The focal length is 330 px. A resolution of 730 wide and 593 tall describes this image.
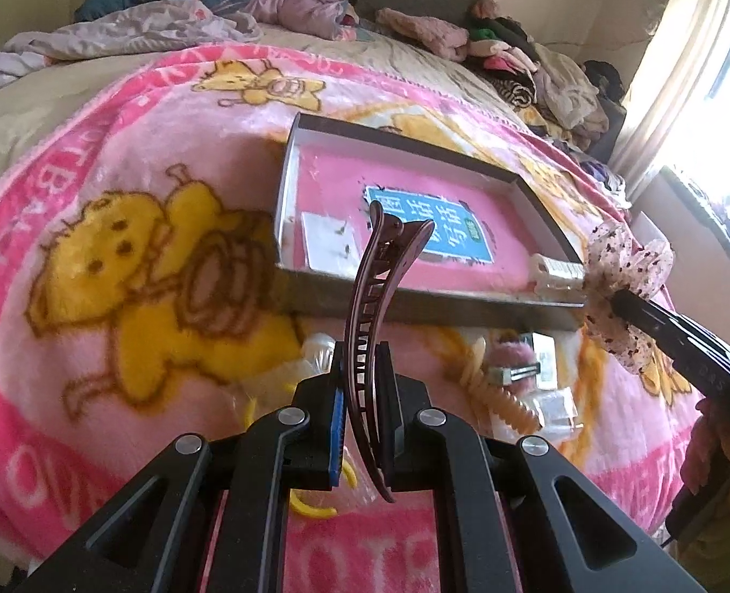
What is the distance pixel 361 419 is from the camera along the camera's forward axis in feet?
0.287

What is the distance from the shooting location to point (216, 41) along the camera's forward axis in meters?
0.554

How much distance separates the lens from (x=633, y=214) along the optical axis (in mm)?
1312

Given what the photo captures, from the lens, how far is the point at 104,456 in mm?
113

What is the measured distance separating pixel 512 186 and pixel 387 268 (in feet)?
1.284

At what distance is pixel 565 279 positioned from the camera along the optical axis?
0.272 meters

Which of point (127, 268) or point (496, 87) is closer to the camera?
point (127, 268)

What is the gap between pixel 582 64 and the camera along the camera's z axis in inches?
55.78

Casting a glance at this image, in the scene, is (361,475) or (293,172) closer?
(361,475)

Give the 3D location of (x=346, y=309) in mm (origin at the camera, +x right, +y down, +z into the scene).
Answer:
(-12, 8, 206)

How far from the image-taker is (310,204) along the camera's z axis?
10.84 inches

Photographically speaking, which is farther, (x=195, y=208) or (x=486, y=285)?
(x=486, y=285)

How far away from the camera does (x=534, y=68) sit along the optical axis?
50.51 inches

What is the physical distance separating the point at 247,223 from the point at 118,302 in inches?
4.61

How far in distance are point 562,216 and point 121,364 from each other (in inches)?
22.85

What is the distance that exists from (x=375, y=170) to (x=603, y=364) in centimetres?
32.5

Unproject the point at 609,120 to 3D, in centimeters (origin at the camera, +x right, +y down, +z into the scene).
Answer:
(144.8, -99.6, 134.3)

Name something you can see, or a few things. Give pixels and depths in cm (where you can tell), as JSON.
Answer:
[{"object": "long curved brown hair clip", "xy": [369, 276], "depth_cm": 10.2}, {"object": "pink fuzzy clip", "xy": [514, 359], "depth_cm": 20.2}, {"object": "white clip", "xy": [557, 273], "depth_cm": 26.7}, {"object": "bow", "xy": [624, 259], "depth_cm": 17.4}, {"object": "yellow ring", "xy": [312, 509]}, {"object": "pink bear blanket", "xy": [92, 340], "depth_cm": 13.9}]
